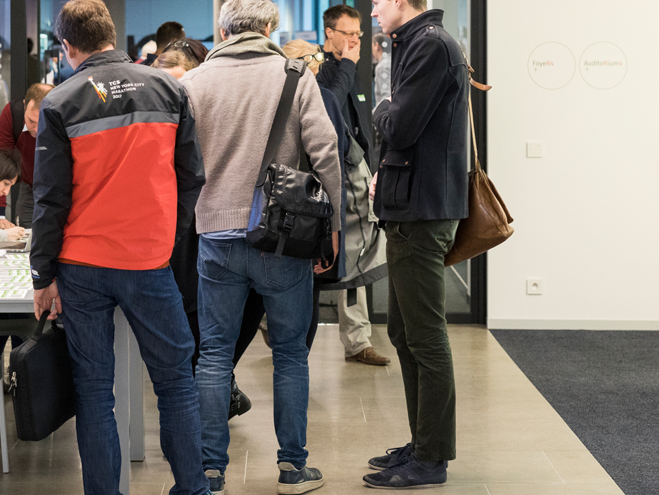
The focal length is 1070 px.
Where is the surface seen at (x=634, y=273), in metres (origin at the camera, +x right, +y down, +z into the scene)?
(1.84, 0.15, 6.77)

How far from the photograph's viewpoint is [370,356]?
5.75 metres

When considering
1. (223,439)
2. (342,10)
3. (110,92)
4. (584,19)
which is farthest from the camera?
(584,19)

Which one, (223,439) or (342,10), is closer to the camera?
(223,439)

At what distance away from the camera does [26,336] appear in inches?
177

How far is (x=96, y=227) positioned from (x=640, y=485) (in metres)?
2.24

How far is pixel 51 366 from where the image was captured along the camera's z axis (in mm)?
3192

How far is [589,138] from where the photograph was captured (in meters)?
6.64

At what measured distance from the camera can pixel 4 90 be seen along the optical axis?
259 inches

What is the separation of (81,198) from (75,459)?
4.91ft

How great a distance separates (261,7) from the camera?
11.7ft

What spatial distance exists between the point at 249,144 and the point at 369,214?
1.56 metres

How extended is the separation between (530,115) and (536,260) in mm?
886

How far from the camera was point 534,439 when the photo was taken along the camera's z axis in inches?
179

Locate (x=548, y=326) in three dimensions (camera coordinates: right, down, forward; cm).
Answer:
(133, 48, 677)

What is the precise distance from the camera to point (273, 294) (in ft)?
11.8

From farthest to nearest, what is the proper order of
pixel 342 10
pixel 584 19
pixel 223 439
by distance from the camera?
pixel 584 19, pixel 342 10, pixel 223 439

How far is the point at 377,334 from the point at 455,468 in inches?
94.2

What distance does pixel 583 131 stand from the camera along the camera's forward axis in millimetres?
6635

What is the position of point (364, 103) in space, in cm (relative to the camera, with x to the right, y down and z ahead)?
(20, -85, 636)

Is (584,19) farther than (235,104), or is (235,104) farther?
(584,19)

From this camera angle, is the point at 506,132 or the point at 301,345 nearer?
the point at 301,345

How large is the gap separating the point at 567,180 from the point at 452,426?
3.13 m
